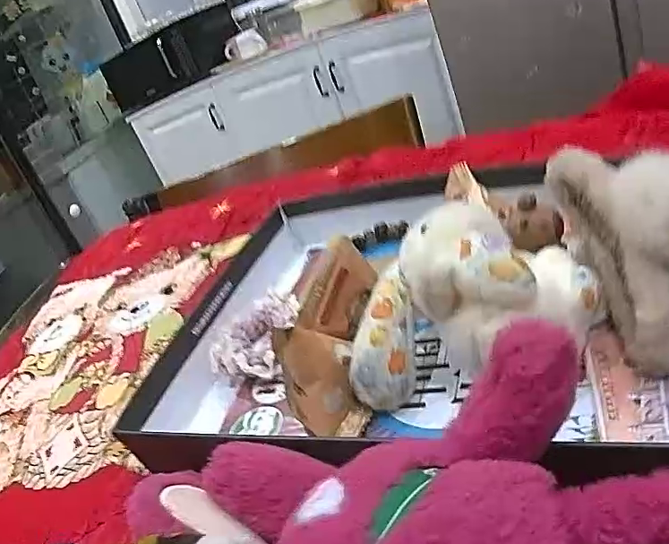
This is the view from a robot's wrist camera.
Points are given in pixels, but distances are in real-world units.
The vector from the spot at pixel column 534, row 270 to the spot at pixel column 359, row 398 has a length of 9.0 centimetres.
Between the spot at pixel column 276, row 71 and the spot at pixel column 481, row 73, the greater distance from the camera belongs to the spot at pixel column 276, row 71.
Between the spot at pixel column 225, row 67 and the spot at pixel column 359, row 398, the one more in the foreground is the spot at pixel column 359, row 398.
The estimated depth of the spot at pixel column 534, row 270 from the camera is 19.6 centimetres.
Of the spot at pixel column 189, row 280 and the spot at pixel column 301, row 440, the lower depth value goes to the spot at pixel column 301, row 440.
